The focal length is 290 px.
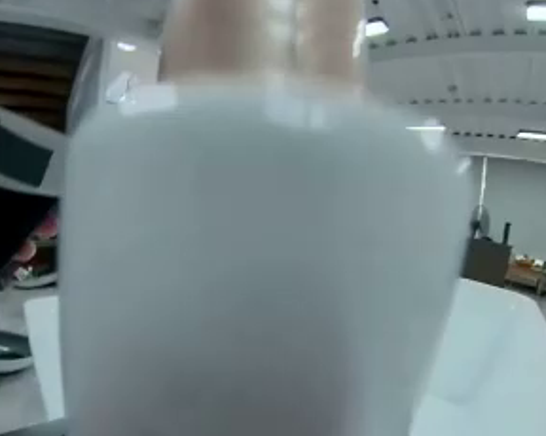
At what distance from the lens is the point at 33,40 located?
97.45 inches

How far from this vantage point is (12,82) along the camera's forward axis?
2.653m

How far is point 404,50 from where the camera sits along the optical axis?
332.4cm

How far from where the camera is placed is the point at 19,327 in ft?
3.826

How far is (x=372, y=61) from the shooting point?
3660 mm

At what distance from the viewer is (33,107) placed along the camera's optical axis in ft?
10.070

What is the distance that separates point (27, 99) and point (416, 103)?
6036 millimetres

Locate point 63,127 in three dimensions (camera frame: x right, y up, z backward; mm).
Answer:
(-3009, 1512, -3583)

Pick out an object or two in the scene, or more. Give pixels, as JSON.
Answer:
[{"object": "white bottle", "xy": [239, 349]}]

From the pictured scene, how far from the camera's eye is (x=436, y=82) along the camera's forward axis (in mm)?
4042

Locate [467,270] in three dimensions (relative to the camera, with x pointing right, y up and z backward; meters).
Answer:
(1.515, -0.334, -2.099)

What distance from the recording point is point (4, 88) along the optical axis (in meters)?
2.655

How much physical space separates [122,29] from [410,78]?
379.2cm
